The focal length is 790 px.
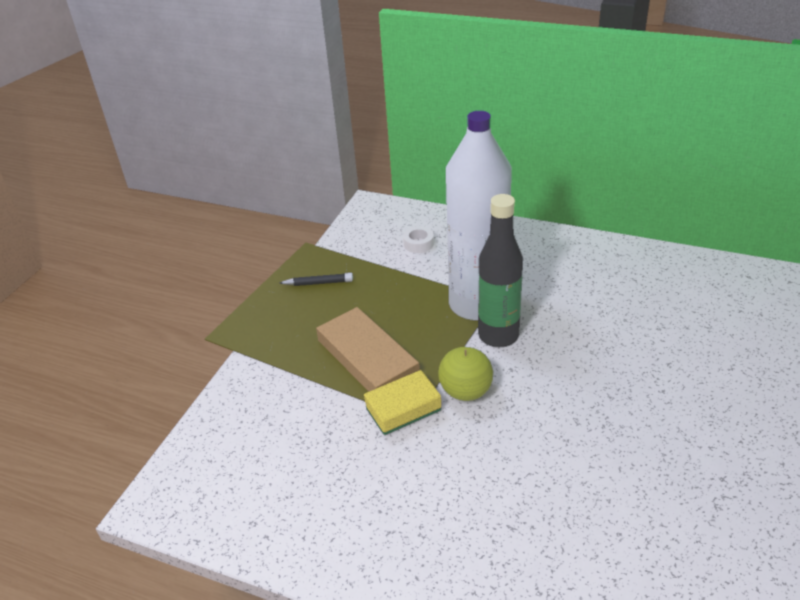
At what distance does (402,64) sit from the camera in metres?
1.483

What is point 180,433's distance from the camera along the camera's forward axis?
3.433ft

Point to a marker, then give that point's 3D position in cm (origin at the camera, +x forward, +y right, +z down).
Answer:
[319,279], at (125.5, -12.8, -3.3)

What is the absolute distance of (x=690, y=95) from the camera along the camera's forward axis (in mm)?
1319

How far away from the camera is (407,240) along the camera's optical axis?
1314 mm

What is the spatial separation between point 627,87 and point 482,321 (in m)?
0.531

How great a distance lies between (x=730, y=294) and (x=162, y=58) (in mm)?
1772

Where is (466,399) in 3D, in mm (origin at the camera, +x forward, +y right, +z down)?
(1035, 87, 130)

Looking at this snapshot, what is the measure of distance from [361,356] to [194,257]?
143.0 centimetres

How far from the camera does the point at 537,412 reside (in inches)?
40.85

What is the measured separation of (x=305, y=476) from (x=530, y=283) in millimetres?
480

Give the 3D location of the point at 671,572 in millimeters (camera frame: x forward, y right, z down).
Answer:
(854, 293, 294)

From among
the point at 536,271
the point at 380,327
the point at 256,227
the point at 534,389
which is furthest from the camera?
the point at 256,227

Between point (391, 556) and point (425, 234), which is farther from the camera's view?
point (425, 234)

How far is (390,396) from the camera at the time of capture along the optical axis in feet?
3.381

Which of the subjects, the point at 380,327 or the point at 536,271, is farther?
the point at 536,271

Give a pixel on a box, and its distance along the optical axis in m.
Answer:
[366,350], 1.103 m

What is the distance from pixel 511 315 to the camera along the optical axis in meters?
1.099

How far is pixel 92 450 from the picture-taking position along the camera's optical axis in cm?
183.6
